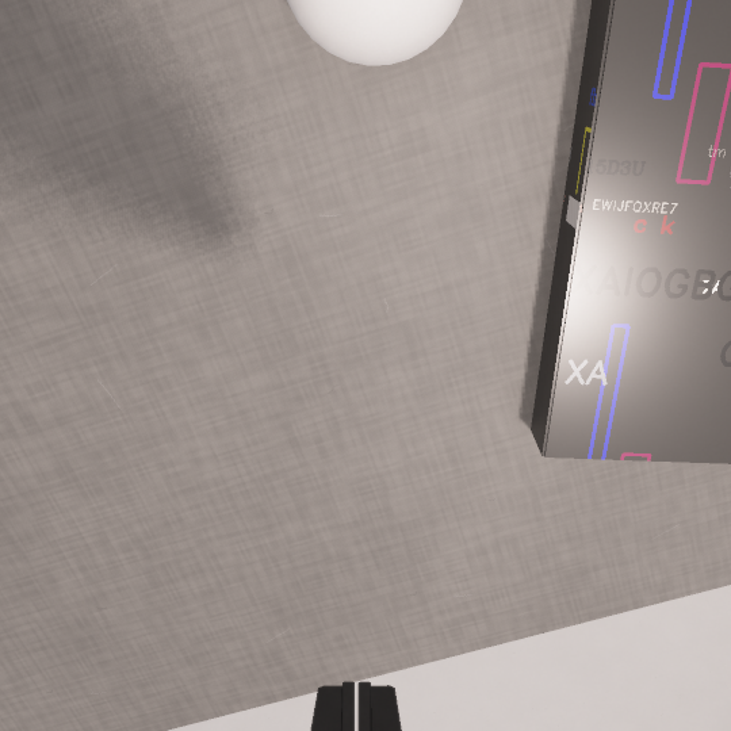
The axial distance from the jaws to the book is 15.4 centimetres.
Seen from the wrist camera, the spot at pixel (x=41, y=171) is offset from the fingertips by 11.5 centimetres left.
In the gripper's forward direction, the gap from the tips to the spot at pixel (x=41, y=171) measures 18.0 centimetres.
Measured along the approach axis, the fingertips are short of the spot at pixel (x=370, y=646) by 17.0 centimetres.
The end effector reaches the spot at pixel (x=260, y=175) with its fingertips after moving 3.6 centimetres left, 6.4 centimetres up and 17.9 centimetres forward.
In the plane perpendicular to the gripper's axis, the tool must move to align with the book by 12.6 centimetres right and 4.6 centimetres up.
